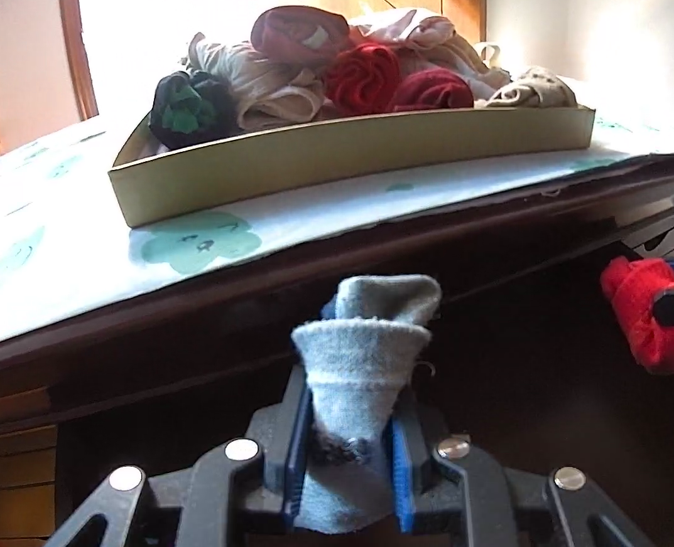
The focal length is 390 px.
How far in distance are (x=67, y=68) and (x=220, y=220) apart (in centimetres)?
114.8

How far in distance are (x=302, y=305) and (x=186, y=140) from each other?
0.594 feet

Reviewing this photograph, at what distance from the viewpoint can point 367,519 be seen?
0.091m

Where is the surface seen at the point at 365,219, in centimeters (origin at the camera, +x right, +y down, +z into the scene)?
(1.1, -2.1, 14.9)

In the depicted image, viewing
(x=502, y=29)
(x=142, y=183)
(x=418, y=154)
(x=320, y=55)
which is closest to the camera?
(x=142, y=183)

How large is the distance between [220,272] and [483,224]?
0.110 m

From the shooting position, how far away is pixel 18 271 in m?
0.145

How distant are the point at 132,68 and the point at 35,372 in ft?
4.246

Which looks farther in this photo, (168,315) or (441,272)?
(441,272)

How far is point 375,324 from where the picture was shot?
95 millimetres

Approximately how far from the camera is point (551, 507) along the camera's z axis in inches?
2.29

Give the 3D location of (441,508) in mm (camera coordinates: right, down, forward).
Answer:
(21, 47, 64)

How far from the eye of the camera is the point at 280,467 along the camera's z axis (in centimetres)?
7.2

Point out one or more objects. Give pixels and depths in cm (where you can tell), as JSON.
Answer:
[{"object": "shallow cardboard tray", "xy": [347, 159], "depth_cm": 18.3}, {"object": "open dark-wood drawer", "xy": [548, 403]}]

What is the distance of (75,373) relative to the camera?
0.120 m

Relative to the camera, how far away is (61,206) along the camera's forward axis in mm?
206

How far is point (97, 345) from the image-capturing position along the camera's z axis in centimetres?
11.7

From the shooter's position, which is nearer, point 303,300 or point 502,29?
point 303,300
